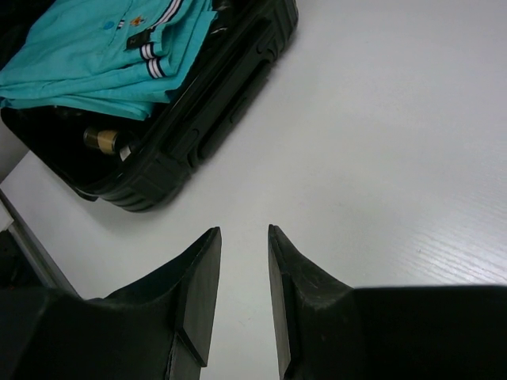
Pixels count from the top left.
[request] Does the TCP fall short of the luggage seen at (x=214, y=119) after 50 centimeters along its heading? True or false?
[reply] False
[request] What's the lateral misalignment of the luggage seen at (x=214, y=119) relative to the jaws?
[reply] Left 45 millimeters
